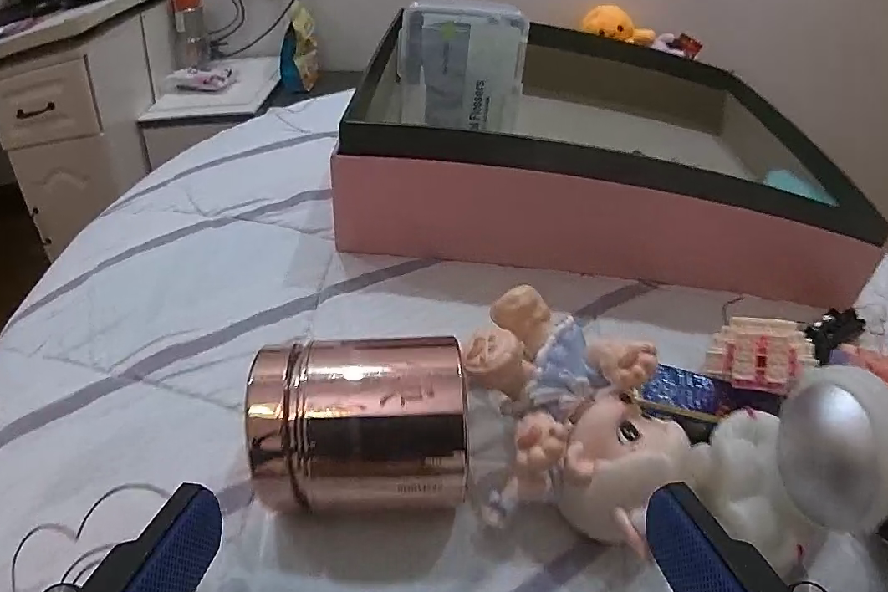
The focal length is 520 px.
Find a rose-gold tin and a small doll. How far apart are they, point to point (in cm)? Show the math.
Rose-gold tin: pixel (358, 433), depth ~ 10.9 cm
Small doll: pixel (575, 425), depth ~ 12.3 cm
Difference across the image ~ 5.2 cm
Depth difference = 12.3 - 10.9 = 1.4 cm
Distance = sqrt(difference across the image**2 + depth difference**2) = sqrt(5.2**2 + 1.4**2) = 5.4 cm
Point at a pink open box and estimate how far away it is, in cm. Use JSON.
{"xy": [567, 207], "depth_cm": 18.9}
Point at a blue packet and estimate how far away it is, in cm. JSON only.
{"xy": [684, 387], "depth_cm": 15.6}
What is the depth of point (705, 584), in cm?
7.6
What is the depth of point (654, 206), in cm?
18.5
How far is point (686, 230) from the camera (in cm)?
19.1
